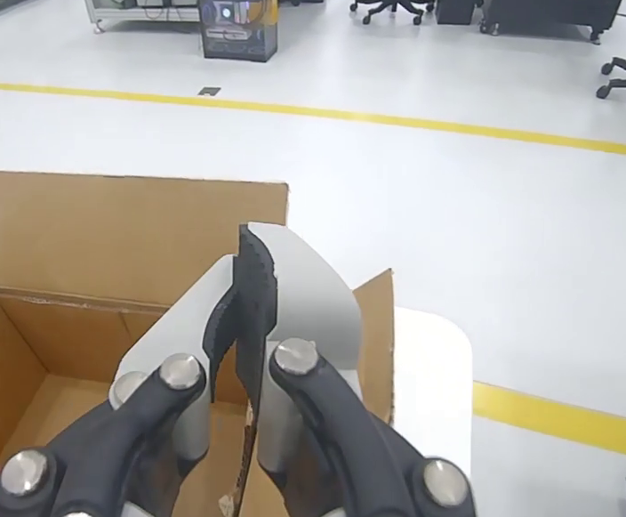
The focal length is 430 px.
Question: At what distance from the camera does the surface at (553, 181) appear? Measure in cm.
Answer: 190.9

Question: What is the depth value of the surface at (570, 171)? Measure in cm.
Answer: 196.8

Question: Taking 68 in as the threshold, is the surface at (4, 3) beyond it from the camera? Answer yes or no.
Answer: Yes.

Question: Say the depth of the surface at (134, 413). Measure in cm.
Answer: 7.3

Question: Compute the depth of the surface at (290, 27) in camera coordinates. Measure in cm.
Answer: 327.5

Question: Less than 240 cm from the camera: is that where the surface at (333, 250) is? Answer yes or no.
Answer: Yes.

